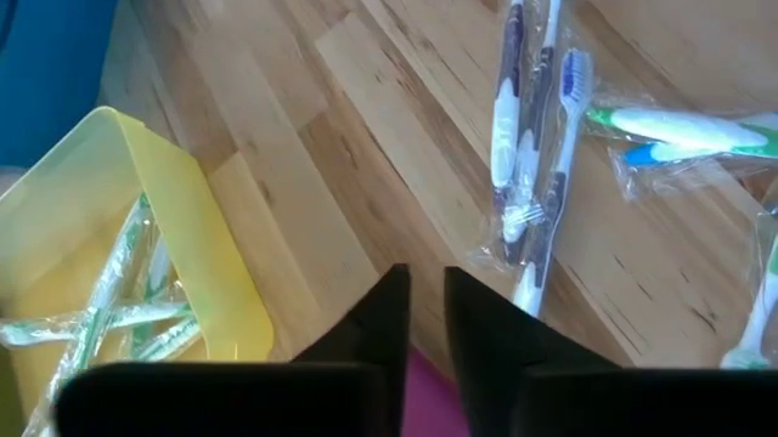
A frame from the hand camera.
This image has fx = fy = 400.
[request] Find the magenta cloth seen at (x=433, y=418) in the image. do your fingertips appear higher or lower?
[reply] higher
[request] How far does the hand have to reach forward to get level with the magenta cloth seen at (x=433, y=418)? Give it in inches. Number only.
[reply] 2.2
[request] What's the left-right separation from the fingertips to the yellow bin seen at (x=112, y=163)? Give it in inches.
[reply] left by 8.4
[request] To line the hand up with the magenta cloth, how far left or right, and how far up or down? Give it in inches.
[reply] right by 0.4, down by 4.2
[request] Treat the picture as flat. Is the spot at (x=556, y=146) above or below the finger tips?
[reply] above
